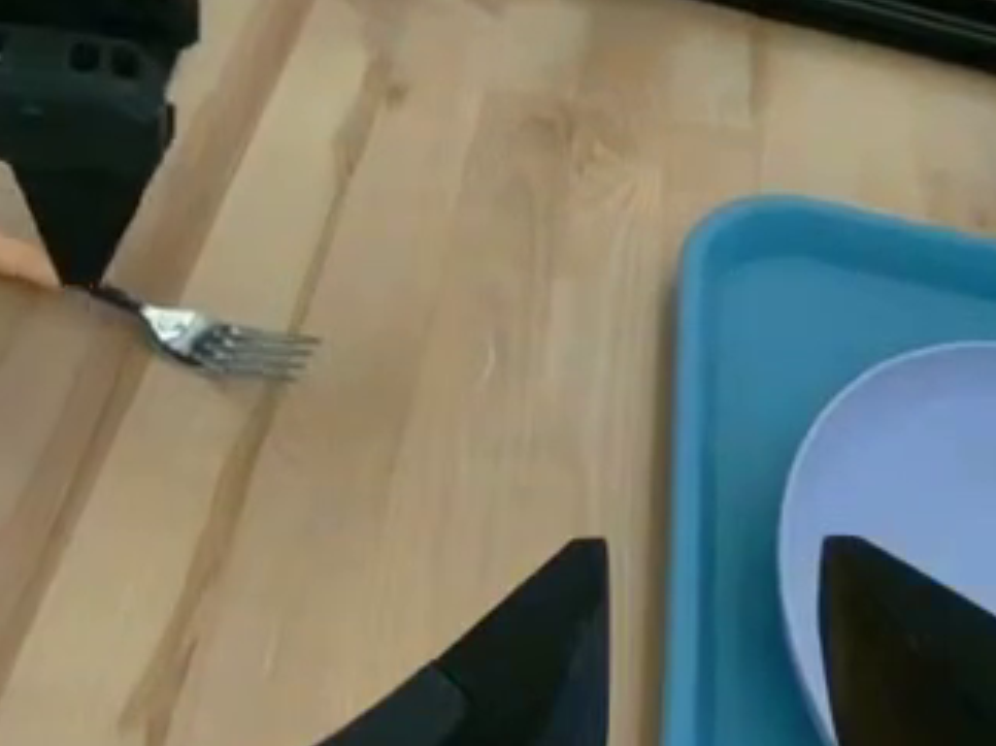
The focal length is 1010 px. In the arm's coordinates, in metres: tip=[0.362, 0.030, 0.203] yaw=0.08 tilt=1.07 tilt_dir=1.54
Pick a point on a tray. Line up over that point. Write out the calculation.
Tray: pixel (827, 289)
Going straight down, the gripper lands: below the image
Offset right in the image ≈ 0.125 m
Offset up in the image ≈ 0.272 m
Image right, in the arm's axes = (cos(yaw), sin(yaw)) = (cos(0.08), sin(0.08)) = (0.997, 0.080)
Image up, in the arm's axes = (-sin(yaw), cos(yaw)) = (-0.080, 0.997)
Move = offset right * image right + offset up * image up = 0.125 * (0.997, 0.080) + 0.272 * (-0.080, 0.997) = (0.103, 0.281) m
New position = tip + move = (0.362, 0.030) + (0.103, 0.281) = (0.465, 0.311) m
Distance to move = sqrt(0.103^2 + 0.281^2) = 0.299 m
Lined up before the move (within 0.02 m)? 0.299 >= 0.02, so no
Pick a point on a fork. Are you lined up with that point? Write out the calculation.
Fork: pixel (214, 348)
Going straight down, the gripper lands: below the image
Offset right in the image ≈ -0.119 m
Offset up in the image ≈ 0.190 m
Image right, in the arm's axes = (cos(yaw), sin(yaw)) = (cos(0.08), sin(0.08)) = (0.997, 0.080)
Image up, in the arm's axes = (-sin(yaw), cos(yaw)) = (-0.080, 0.997)
Move = offset right * image right + offset up * image up = -0.119 * (0.997, 0.080) + 0.190 * (-0.080, 0.997) = (-0.134, 0.180) m
New position = tip + move = (0.362, 0.030) + (-0.134, 0.180) = (0.228, 0.210) m
Distance to move = sqrt((-0.134)^2 + 0.180^2) = 0.224 m
Lined up (within 0.02 m)? 0.224 >= 0.02, so no
